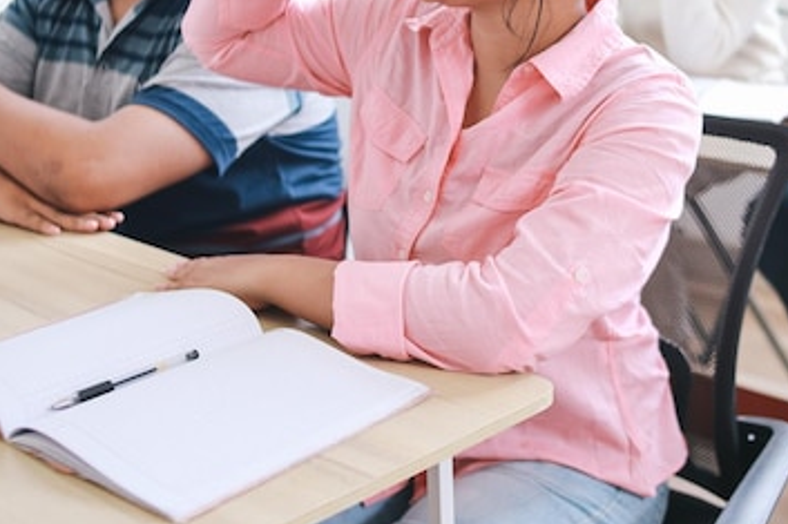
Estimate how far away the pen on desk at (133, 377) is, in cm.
114.9
